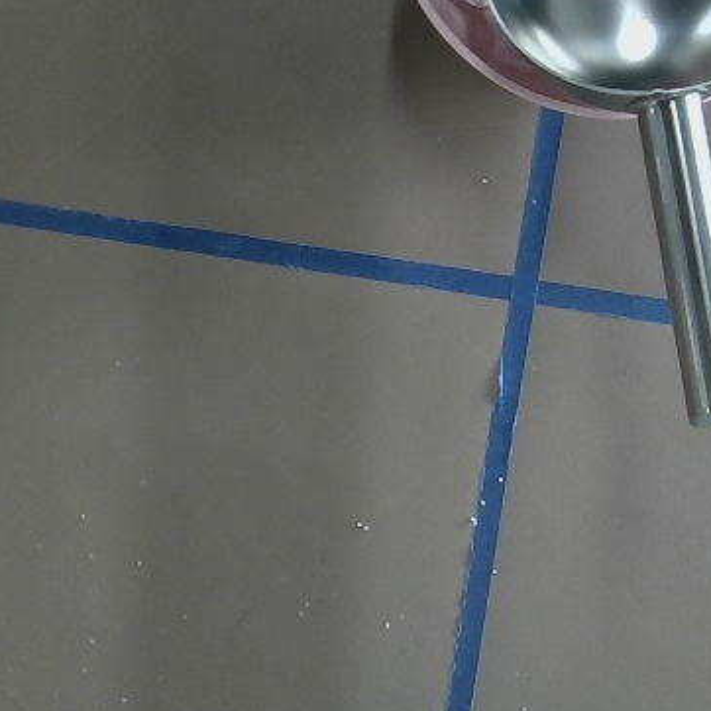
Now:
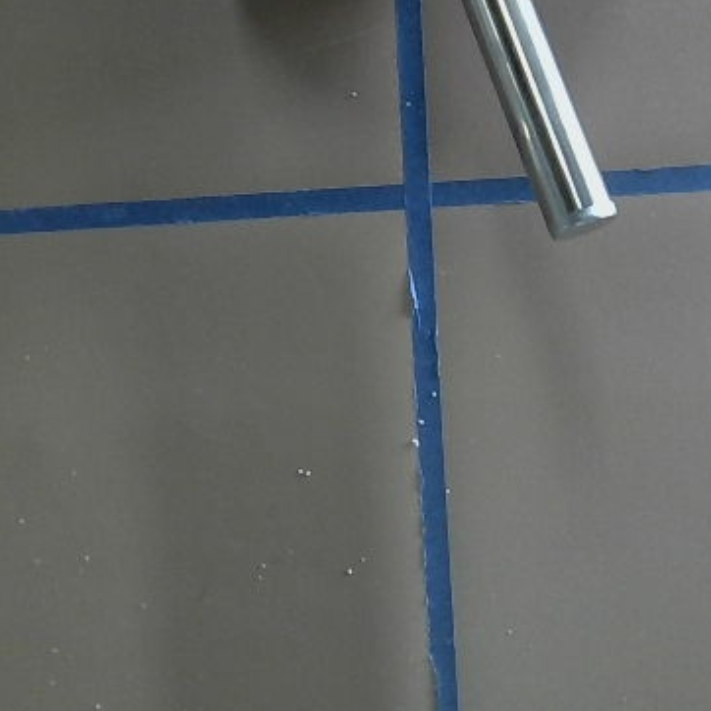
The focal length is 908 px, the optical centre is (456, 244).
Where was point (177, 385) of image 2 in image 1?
[257, 420]
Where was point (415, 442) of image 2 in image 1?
[473, 521]
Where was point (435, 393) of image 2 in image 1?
[501, 479]
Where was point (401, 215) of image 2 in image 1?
[505, 305]
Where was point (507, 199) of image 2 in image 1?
[609, 312]
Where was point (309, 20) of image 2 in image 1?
[455, 98]
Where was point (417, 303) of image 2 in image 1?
[502, 391]
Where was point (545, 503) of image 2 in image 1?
[581, 601]
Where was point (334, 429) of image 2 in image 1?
[399, 492]
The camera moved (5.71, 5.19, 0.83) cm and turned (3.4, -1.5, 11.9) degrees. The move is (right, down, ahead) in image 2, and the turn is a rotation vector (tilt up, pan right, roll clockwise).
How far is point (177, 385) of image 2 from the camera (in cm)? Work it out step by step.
Same point in image 1: (257, 420)
Lens distortion: small
With the camera's turn undone = (257, 420) rotated by (-3.4, 1.5, -11.9) degrees = (325, 511)
Parallax in x = 325 - 177 = 148 px
Pixels from centre = 325 - 456 = -131 px
Depth = (focal length · move right - pixels from centre · move ahead) / parallax = (908 · 5.71 - (-131) · 0.83) / 148 = (5184.68 - (-108.73)) / 148 = 5293.41 / 148 = 35.8 cm
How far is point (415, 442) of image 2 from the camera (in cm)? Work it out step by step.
Same point in image 1: (473, 521)
Lens distortion: small
With the camera's turn undone = (473, 521) rotated by (-3.4, 1.5, -11.9) degrees = (561, 569)
Parallax in x = 561 - 415 = 146 px
Pixels from centre = 561 - 456 = 105 px
Depth = (focal length · move right - pixels from centre · move ahead) / parallax = (908 · 5.71 - 105 · 0.83) / 146 = (5184.68 - 87.15) / 146 = 5097.53 / 146 = 34.9 cm
